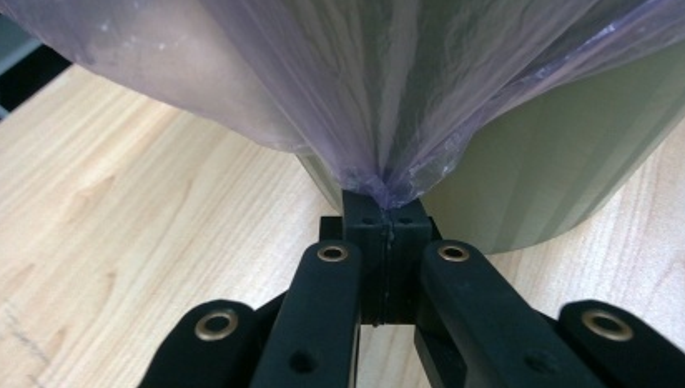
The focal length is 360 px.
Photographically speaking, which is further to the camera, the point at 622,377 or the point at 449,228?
the point at 449,228

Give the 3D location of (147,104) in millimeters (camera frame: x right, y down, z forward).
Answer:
(-152, -70, 280)

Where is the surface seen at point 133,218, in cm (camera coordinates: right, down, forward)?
(-12.2, 1.5, 21.1)

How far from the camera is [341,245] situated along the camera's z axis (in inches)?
3.05

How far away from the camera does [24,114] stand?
0.321m

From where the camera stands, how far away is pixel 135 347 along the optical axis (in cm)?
16.4

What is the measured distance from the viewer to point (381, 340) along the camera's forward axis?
141mm

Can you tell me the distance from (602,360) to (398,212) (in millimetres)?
49

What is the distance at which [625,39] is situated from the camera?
7.3cm

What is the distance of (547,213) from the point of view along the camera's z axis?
0.127 m

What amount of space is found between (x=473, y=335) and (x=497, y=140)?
0.060 metres

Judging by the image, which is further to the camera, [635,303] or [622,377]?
[635,303]

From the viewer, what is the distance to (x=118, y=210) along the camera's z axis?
0.717 ft

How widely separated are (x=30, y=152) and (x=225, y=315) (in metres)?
0.318

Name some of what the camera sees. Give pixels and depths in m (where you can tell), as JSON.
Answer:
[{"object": "bin wall", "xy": [566, 152], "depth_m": 0.101}, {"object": "film", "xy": [366, 85]}]

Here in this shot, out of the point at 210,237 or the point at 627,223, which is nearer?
the point at 627,223

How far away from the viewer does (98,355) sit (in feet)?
0.545

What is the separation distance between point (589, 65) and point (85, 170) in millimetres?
290
